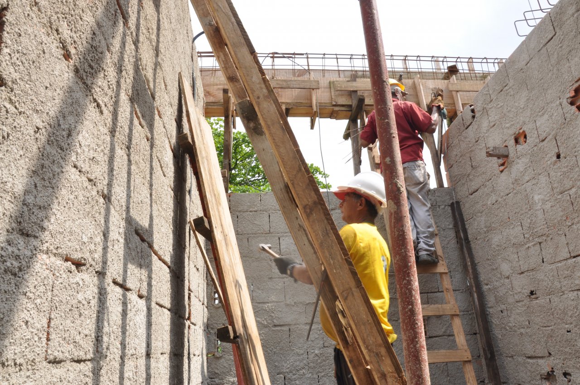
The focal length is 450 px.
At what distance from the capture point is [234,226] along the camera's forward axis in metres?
4.41

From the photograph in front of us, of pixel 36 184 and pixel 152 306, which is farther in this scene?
pixel 152 306

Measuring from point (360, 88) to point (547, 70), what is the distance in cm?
261

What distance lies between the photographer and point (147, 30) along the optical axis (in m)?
2.14

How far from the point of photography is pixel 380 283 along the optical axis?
2568mm

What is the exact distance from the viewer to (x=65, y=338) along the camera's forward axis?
1.14 metres

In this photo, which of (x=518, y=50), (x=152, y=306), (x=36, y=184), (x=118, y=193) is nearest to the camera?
(x=36, y=184)

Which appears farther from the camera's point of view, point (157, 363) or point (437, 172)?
point (437, 172)

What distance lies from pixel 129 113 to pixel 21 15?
81cm

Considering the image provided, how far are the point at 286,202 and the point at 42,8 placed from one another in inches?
47.4

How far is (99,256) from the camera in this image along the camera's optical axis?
1382mm

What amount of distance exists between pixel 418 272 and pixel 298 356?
133 cm

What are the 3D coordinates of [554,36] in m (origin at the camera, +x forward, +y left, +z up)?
(3.13, -1.84, 1.09)

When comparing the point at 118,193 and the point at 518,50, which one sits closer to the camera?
the point at 118,193

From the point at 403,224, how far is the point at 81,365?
1.27 metres

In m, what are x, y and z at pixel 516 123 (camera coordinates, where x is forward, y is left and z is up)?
(3.61, -1.82, 0.56)

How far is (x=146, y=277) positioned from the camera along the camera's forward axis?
1.93 metres

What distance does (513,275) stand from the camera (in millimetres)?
3734

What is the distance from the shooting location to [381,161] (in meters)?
2.00

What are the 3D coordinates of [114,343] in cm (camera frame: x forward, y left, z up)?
(150, 58, -50)

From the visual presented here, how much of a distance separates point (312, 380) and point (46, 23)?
3.70 metres

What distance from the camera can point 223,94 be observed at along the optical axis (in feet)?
16.2

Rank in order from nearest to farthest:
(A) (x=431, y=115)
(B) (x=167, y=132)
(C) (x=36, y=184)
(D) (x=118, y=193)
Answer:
(C) (x=36, y=184), (D) (x=118, y=193), (B) (x=167, y=132), (A) (x=431, y=115)
